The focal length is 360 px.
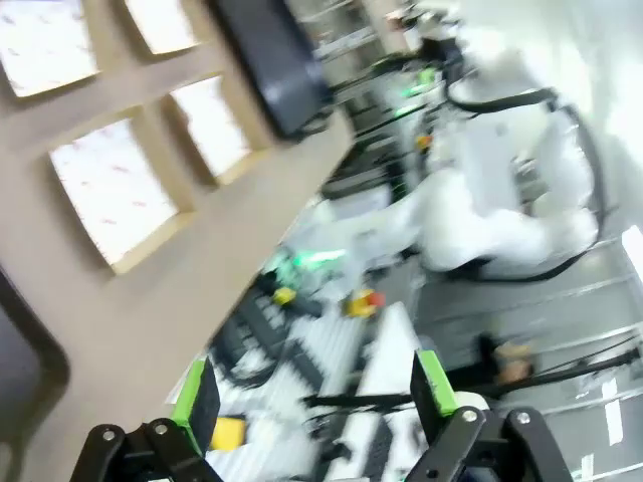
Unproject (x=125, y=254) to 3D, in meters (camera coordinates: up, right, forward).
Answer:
(-0.009, -0.201, 0.338)

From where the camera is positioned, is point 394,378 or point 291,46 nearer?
point 291,46

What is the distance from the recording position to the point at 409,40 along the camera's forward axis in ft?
7.15

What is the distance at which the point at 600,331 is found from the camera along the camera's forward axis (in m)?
2.33

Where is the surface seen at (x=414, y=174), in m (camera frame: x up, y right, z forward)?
(0.477, 0.628, 2.354)

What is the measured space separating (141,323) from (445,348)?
3.13 metres

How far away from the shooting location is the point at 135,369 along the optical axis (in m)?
0.32

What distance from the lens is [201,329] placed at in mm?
411

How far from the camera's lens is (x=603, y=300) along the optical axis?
246.3 centimetres

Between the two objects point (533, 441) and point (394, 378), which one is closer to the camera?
point (533, 441)

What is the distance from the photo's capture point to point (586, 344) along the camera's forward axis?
2352mm

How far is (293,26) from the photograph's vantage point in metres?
0.73

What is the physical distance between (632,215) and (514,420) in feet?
12.66

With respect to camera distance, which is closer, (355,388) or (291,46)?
(291,46)

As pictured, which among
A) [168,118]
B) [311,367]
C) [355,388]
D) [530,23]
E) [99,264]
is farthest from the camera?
[530,23]

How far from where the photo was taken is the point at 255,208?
1.777ft

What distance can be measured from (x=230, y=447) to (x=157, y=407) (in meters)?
0.25

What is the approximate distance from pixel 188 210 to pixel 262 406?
0.44 m

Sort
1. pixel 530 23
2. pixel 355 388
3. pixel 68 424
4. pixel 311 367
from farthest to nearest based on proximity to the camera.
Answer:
pixel 530 23, pixel 355 388, pixel 311 367, pixel 68 424

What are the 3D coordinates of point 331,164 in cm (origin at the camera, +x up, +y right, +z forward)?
(17.8, 2.3, 78.5)

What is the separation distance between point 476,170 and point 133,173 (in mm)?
2241

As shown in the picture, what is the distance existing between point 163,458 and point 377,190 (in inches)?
86.51

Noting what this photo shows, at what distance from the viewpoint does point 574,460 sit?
1.82m
